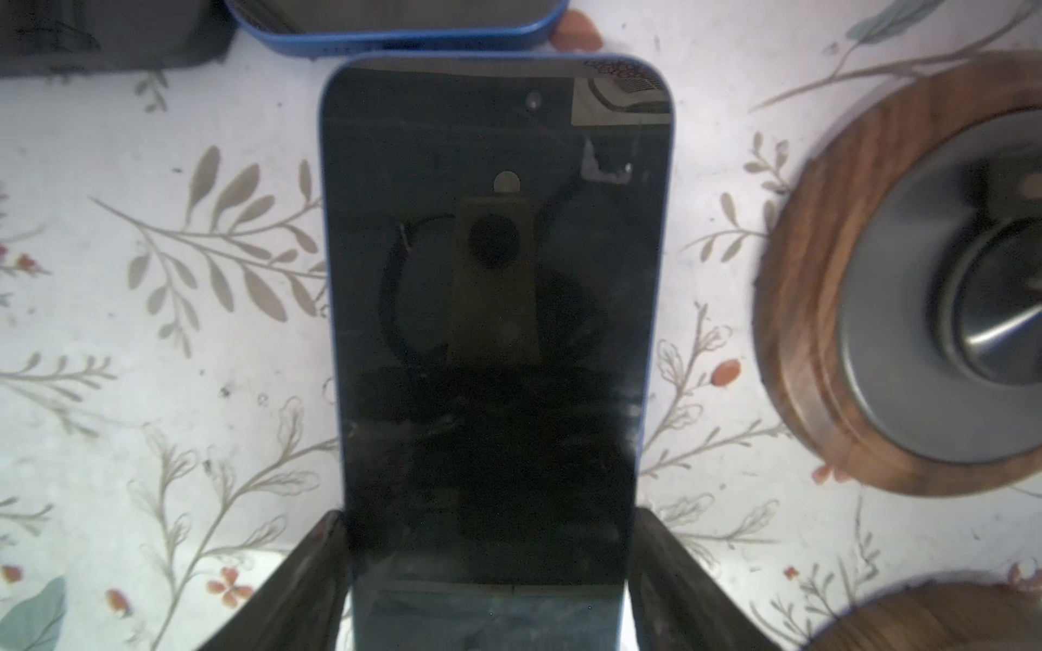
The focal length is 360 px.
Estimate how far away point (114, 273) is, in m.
0.088
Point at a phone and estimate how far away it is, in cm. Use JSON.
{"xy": [305, 28], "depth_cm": 7.3}
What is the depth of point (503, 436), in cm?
7.7
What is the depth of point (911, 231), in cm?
7.6
